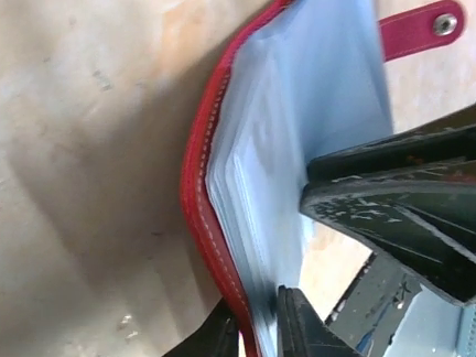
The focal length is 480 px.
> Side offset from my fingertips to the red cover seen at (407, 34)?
2.5 inches to the right
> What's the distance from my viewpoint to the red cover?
8.4 inches
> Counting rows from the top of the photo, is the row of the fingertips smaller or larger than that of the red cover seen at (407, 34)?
larger
